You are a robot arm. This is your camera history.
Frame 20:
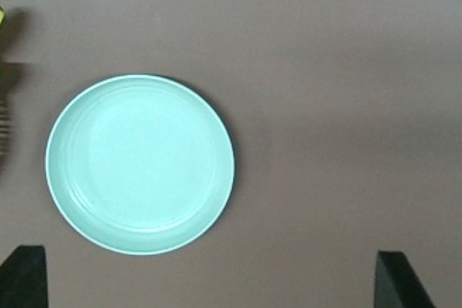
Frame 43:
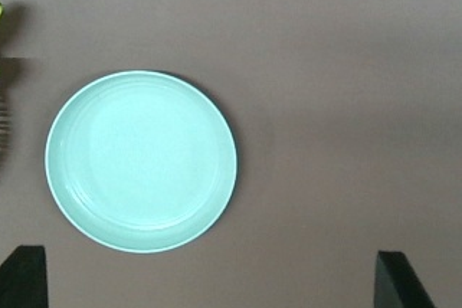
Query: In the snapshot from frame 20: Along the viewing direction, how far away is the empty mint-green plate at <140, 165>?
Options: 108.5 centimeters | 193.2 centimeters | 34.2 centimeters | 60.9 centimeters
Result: 60.9 centimeters
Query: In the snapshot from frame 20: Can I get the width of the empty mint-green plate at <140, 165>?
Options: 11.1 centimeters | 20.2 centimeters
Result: 20.2 centimeters
